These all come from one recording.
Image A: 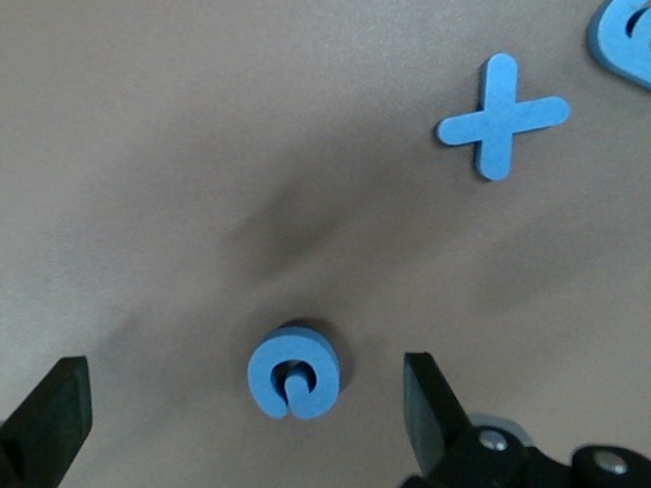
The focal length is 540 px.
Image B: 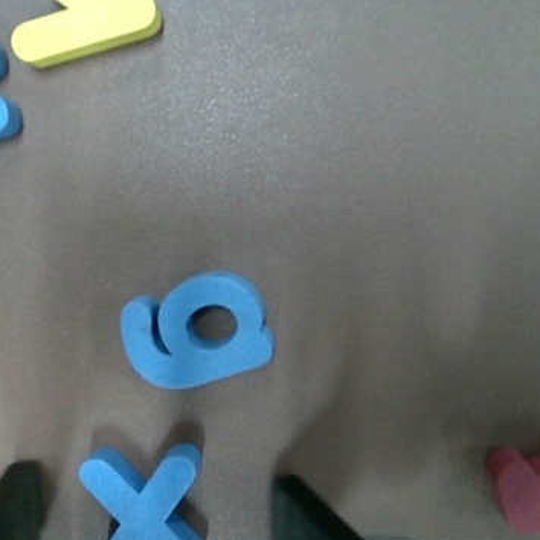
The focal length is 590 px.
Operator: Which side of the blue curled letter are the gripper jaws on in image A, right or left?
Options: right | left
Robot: left
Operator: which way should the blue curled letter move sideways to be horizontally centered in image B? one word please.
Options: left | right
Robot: right
